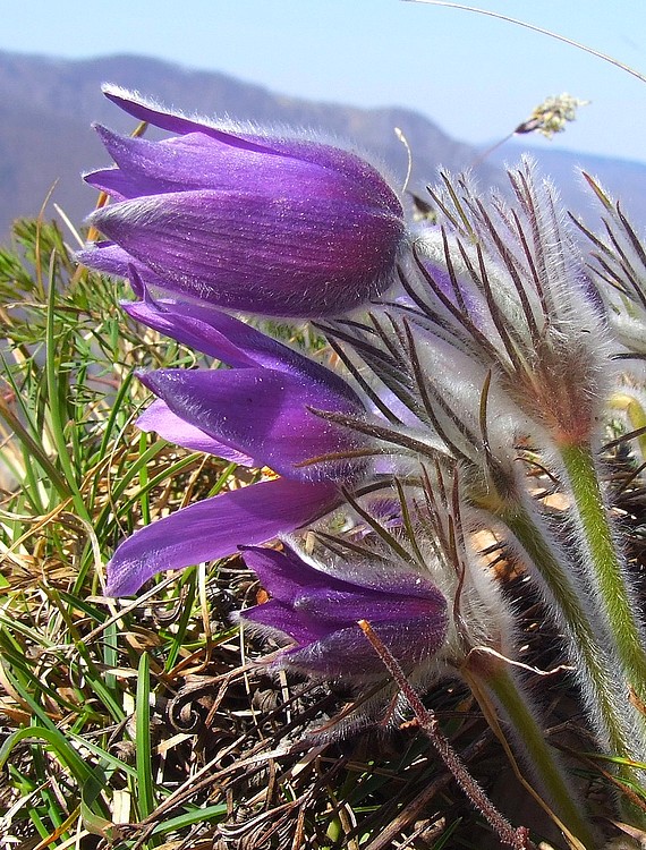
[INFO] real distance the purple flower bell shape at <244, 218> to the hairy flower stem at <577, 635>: 0.07 metres.
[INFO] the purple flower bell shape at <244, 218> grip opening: 0.02 metres.
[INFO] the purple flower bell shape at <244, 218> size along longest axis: 0.04 metres.
